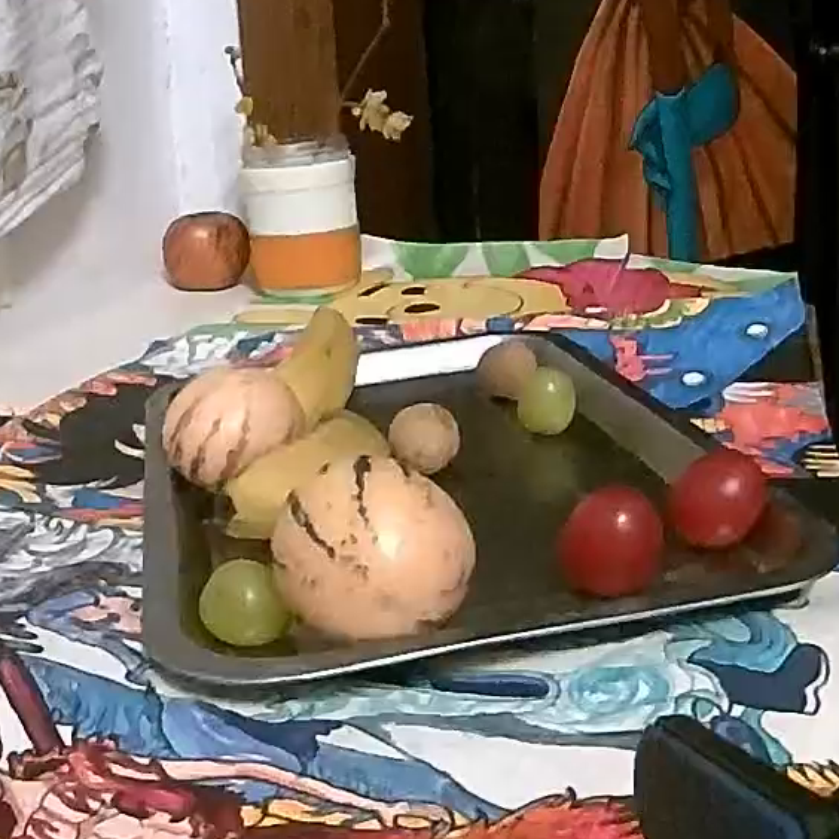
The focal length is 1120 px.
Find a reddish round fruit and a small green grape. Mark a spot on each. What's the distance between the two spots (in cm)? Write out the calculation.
Reddish round fruit: pixel (613, 543), depth ≈ 30.2 cm
Small green grape: pixel (241, 610), depth ≈ 30.4 cm
Gap in the image plane ≈ 10.6 cm
Depth gap = 30.4 - 30.2 = 0.2 cm
Total distance = √(gap in the image plane² + depth gap²) = √(10.6² + 0.2²) = 10.6 cm
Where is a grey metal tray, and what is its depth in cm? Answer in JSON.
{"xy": [513, 482], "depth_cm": 40.7}
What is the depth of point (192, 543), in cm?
36.5
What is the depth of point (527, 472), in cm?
41.3
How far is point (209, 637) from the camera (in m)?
0.307
